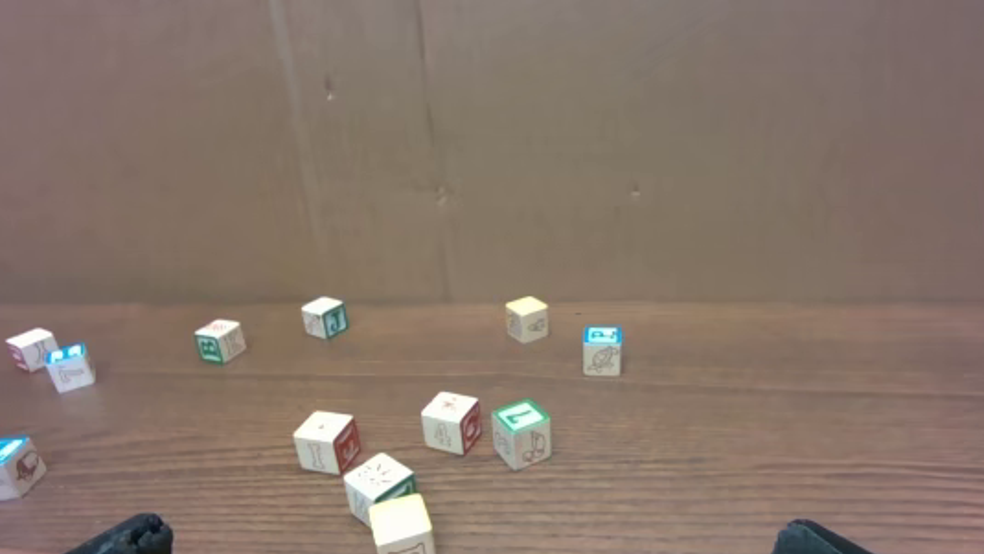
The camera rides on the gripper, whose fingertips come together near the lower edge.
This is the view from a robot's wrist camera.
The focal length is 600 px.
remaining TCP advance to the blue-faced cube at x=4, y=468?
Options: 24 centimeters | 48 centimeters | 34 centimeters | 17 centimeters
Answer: 24 centimeters
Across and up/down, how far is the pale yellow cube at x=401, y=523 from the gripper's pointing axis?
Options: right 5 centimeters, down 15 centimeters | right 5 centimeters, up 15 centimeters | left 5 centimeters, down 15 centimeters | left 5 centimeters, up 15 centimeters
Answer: left 5 centimeters, down 15 centimeters
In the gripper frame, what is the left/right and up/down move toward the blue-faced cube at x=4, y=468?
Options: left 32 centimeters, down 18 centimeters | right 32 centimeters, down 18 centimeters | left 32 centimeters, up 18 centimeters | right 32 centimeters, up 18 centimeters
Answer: left 32 centimeters, down 18 centimeters
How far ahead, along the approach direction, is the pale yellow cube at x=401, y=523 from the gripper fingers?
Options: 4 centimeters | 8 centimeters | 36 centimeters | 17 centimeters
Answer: 17 centimeters
